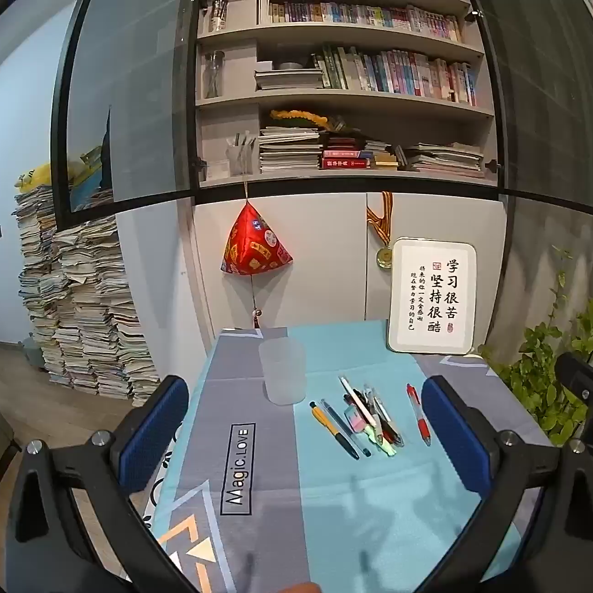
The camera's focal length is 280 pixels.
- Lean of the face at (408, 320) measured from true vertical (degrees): 25 degrees
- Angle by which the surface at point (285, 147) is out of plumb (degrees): 4 degrees
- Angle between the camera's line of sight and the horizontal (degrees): 23 degrees
